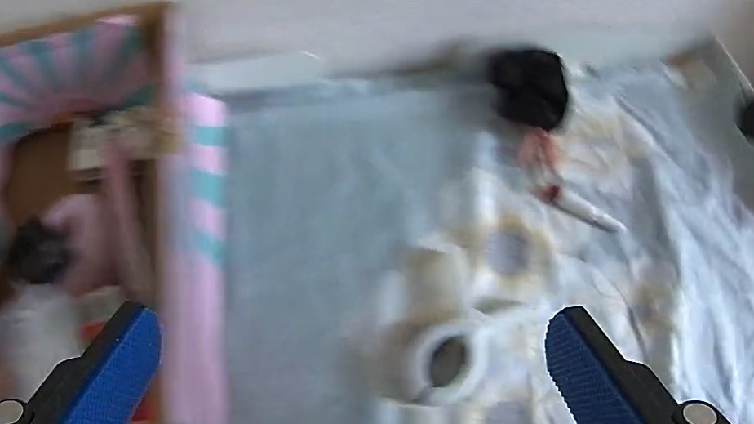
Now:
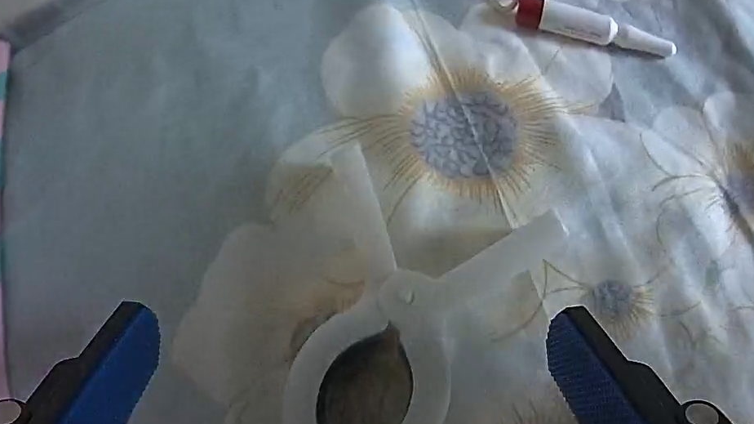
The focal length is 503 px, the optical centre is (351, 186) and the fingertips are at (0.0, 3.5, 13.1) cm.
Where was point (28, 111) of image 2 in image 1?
[243, 161]
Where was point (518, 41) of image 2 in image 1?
[543, 207]
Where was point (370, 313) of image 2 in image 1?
[453, 326]
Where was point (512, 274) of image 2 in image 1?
[515, 322]
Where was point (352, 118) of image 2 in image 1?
[454, 230]
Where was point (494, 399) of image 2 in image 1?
[497, 378]
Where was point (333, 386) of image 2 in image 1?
[430, 357]
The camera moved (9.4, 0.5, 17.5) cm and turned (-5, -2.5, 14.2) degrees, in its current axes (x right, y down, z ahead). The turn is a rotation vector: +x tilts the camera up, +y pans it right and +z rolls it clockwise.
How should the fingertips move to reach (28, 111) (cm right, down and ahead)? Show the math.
In image 1: (243, 161)
Lens distortion: too large to triangulate
Depth ≈ 20.3 cm
Right of the camera ≈ -15.5 cm
Down from the camera ≈ -3.6 cm
Offset = (right, down, depth) - fingertips = (-15.5, -3.6, 20.3) - (0.0, 3.5, 13.1) = (-15.5, -7.1, 7.2) cm
If I closed now, would that point be between the fingertips? no
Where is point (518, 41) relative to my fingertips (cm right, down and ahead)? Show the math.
In image 1: (543, 207)
Lens distortion: too large to triangulate
Depth ≈ 19.8 cm
Right of the camera ≈ 7.0 cm
Down from the camera ≈ -6.1 cm
Offset = (right, down, depth) - fingertips = (7.0, -6.1, 19.8) - (0.0, 3.5, 13.1) = (7.0, -9.6, 6.7) cm
If I closed now, would that point be between the fingertips? no
